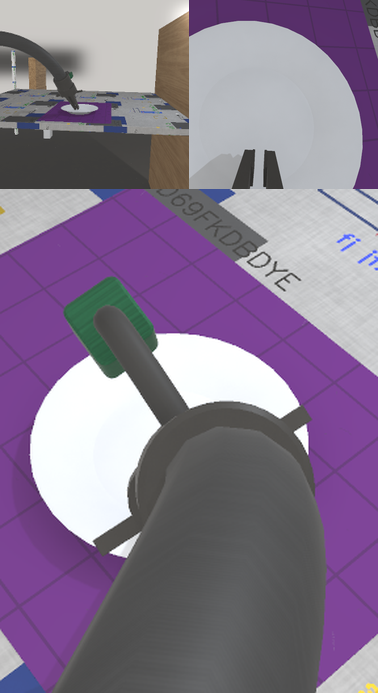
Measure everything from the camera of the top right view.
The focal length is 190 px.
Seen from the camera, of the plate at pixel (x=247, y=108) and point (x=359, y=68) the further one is point (x=359, y=68).
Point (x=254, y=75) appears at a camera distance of 17.4 cm.
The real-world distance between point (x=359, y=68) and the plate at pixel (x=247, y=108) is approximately 14.1 cm.
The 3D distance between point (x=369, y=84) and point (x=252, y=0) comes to 16.0 cm.
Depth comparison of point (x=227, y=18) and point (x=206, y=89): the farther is point (x=227, y=18).
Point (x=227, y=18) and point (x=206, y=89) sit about 8.0 cm from each other.
